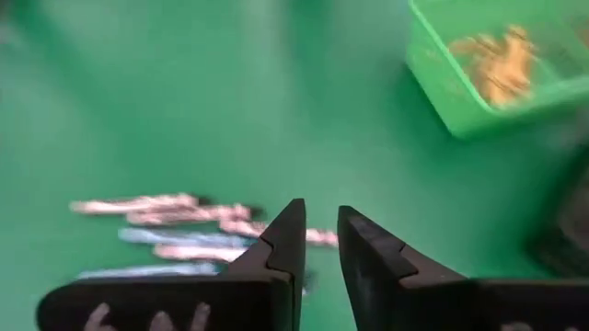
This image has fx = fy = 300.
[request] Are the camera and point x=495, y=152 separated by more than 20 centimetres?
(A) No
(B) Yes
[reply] B
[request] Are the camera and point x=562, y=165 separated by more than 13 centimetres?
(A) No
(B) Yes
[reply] B
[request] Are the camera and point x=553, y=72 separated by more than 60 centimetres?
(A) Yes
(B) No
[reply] B
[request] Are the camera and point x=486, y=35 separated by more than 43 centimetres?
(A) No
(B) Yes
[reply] A
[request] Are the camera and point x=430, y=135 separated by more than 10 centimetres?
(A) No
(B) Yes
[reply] B
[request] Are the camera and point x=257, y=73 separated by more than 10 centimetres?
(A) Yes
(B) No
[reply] A
